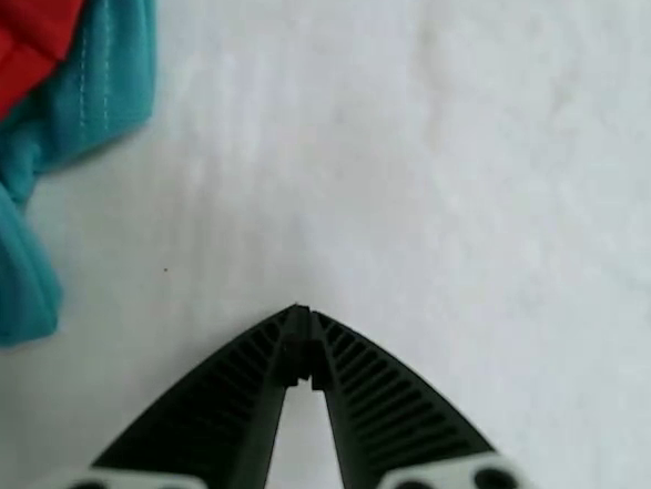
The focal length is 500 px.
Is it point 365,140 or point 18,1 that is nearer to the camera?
point 18,1

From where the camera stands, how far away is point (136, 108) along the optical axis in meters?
0.125

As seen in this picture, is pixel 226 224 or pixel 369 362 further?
pixel 226 224

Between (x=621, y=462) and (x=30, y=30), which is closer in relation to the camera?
(x=30, y=30)

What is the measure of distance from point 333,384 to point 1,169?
0.097 metres

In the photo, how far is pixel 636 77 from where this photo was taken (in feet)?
0.386

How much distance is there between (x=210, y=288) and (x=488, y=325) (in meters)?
0.073

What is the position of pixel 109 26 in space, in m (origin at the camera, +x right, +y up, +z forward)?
(-0.051, 0.052, 0.121)

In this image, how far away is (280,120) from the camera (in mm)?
127

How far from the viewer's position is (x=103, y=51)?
0.398 feet

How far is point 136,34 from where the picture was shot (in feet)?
0.402

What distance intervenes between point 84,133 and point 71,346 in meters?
0.058

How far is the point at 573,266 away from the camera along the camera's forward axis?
0.404 ft

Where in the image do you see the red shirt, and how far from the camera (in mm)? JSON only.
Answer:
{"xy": [19, 28], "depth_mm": 100}

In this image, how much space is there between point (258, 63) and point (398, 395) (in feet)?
0.282

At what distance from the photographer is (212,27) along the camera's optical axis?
127 millimetres

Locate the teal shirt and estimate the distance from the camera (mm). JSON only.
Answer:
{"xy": [58, 107], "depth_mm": 121}

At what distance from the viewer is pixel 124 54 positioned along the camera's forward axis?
12.2 cm

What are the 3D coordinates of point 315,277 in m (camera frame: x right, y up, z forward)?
(-0.003, -0.009, 0.130)
